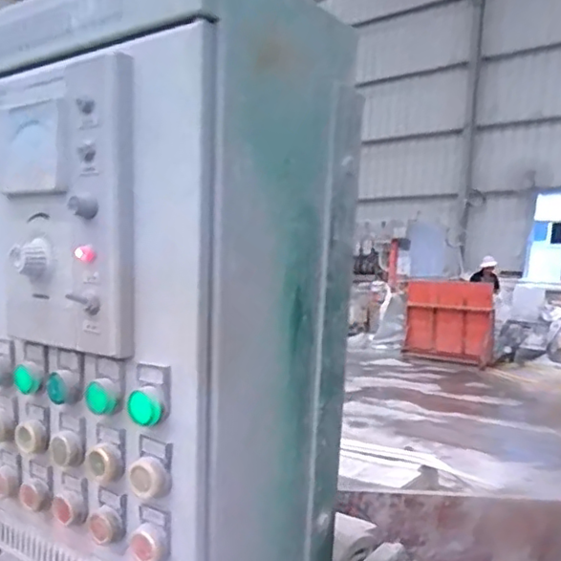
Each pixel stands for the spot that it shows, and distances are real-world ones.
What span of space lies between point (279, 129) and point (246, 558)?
1.128 ft

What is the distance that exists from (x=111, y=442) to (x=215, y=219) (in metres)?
0.195

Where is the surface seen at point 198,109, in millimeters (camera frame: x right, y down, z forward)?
(-56, -108, 406)

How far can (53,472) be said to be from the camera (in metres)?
0.492

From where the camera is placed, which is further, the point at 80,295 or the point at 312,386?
the point at 312,386

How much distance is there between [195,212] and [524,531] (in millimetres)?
1076

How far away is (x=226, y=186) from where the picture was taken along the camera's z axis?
42.0 cm

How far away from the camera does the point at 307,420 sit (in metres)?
0.521

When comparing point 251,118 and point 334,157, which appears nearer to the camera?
point 251,118

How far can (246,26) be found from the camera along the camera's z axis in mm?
439

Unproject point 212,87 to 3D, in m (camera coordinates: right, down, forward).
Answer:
(-0.046, -0.122, 0.409)

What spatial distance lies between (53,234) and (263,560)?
1.052 ft

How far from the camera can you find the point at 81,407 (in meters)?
0.471

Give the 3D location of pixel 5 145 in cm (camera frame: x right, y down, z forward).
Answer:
(-22.3, -10.6, 48.5)

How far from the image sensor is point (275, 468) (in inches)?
19.22

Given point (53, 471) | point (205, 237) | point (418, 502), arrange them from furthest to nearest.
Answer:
point (418, 502) > point (53, 471) > point (205, 237)

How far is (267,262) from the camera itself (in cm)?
46.8

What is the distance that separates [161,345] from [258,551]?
201 mm

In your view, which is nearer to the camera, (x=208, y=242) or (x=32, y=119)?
(x=208, y=242)

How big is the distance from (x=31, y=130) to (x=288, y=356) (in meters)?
0.268

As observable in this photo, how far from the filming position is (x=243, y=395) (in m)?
0.446

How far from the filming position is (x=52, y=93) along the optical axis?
453 mm

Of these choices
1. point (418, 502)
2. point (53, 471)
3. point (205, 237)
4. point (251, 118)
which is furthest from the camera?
point (418, 502)
